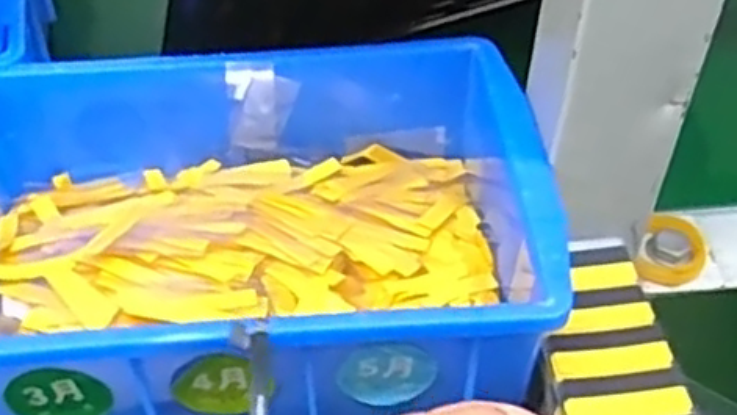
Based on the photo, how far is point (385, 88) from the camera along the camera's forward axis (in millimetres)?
349

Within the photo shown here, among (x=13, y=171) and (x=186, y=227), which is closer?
(x=186, y=227)

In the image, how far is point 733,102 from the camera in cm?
81.2

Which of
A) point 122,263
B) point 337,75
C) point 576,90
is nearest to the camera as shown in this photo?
point 576,90

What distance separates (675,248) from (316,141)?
0.143 metres

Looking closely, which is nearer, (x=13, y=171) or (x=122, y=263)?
(x=122, y=263)

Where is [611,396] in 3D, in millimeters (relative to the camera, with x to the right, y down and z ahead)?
(72, 56, 274)

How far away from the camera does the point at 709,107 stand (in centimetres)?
81.8

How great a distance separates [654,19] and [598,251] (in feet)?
0.280

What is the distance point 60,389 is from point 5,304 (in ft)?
0.178

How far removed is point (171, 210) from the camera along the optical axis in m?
0.328

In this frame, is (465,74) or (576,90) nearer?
(576,90)

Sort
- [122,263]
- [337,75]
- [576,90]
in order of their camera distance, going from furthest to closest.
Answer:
[337,75] → [122,263] → [576,90]

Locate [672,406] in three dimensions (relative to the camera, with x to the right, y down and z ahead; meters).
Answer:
(0.089, 0.058, 0.271)

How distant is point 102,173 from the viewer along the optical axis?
36.4 centimetres

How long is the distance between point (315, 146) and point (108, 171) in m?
0.081

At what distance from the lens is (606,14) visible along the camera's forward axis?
25.7cm

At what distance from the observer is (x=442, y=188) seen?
0.349 m

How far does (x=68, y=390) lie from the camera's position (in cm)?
26.4

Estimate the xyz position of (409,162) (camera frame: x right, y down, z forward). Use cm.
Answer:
(1.6, -1.8, 36.3)

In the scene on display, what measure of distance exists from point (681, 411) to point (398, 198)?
0.409 feet

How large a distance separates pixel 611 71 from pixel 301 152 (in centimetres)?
13.4

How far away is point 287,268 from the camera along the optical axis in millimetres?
314
